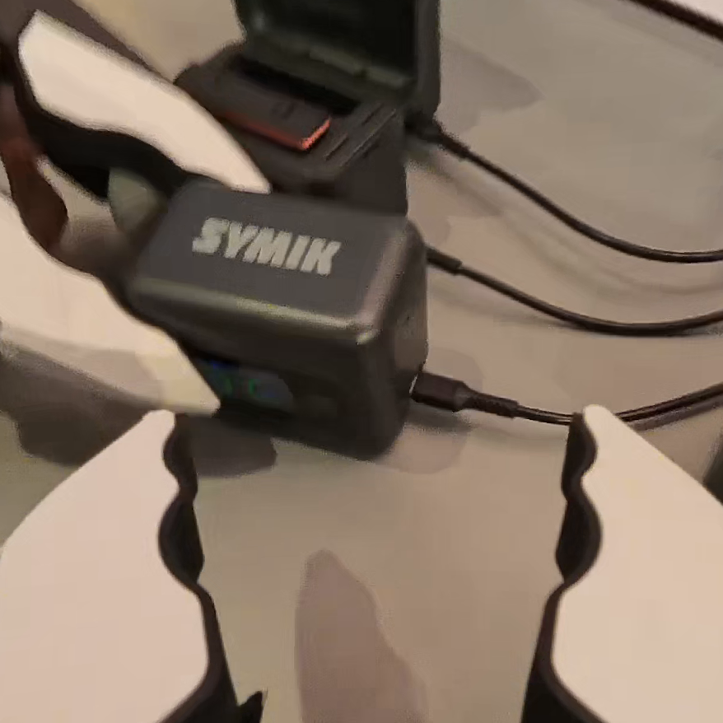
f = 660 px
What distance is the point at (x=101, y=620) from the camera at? 3.0 inches
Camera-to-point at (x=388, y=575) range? 7.2 inches
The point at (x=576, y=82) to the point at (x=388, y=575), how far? 9.0 inches
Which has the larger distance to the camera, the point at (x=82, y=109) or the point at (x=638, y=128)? the point at (x=638, y=128)
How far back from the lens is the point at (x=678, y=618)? 2.9 inches
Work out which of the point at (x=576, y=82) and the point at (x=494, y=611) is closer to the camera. the point at (x=494, y=611)
